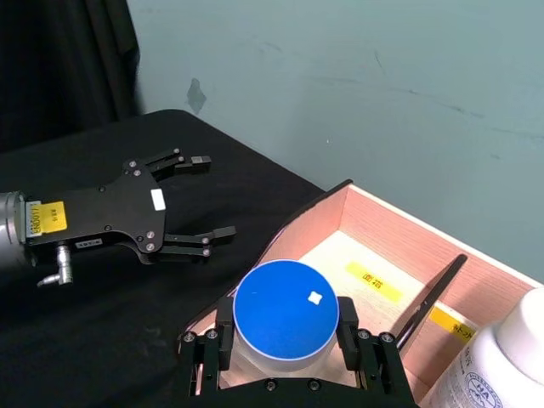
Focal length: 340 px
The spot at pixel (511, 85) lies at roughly 30cm from the camera.
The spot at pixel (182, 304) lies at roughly 35cm from the camera.
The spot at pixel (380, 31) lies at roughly 37cm from the camera.
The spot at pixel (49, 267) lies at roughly 38cm from the camera.
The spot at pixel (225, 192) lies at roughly 51cm from the camera.
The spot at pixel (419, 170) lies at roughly 40cm from the camera.
